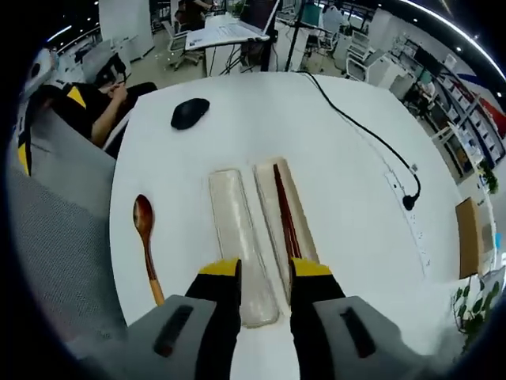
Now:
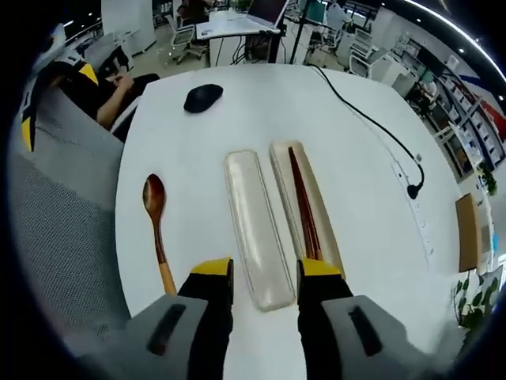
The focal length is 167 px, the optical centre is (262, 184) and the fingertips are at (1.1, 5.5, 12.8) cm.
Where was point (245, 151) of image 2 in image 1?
[229, 170]
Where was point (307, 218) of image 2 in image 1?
[292, 237]
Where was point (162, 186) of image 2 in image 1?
[150, 207]
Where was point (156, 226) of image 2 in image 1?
[145, 244]
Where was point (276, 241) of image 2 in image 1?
[259, 263]
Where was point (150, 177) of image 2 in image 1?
[139, 198]
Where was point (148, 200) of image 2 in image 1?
[137, 220]
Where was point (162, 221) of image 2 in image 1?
[151, 240]
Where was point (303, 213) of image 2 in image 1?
[286, 235]
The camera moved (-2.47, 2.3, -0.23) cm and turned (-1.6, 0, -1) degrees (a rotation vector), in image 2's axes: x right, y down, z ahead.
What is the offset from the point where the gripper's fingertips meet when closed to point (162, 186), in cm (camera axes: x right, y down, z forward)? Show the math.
Same point in image 1: (150, 207)
Lens distortion: too large to triangulate
Depth ≈ 21.7 cm
Right of the camera ≈ -14.9 cm
Down from the camera ≈ 0.4 cm
From the fingertips = (right, down, depth) - fingertips = (-14.9, 0.4, 21.7) - (1.1, 5.5, 12.8) = (-16.0, -5.1, 8.9) cm
Between the fingers? no
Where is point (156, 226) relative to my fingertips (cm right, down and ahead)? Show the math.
Same point in image 1: (145, 244)
Lens distortion: too large to triangulate
Depth ≈ 19.3 cm
Right of the camera ≈ -14.8 cm
Down from the camera ≈ 5.9 cm
From the fingertips = (right, down, depth) - fingertips = (-14.8, 5.9, 19.3) - (1.1, 5.5, 12.8) = (-15.9, 0.4, 6.5) cm
Between the fingers? no
